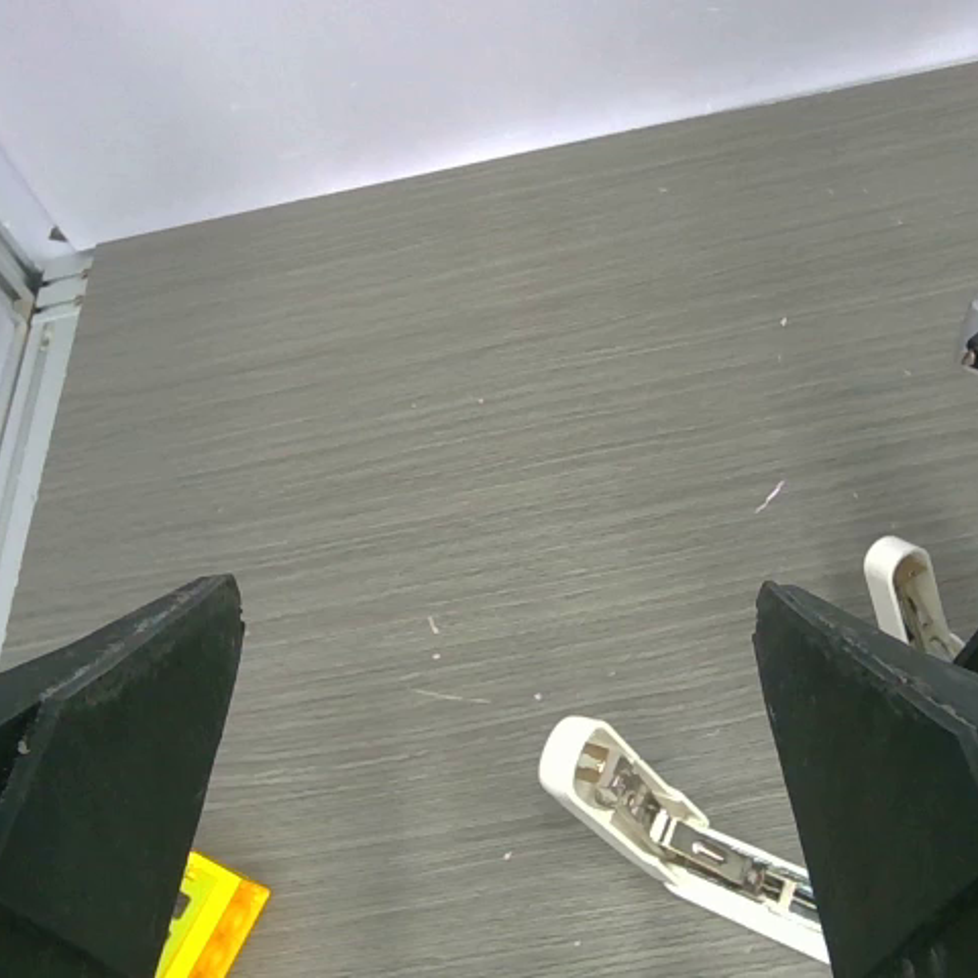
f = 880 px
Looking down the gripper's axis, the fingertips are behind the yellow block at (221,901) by 2cm.
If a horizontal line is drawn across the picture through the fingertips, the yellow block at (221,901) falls below it.
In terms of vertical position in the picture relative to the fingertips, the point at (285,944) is further down.
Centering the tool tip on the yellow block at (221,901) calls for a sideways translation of 12cm left.
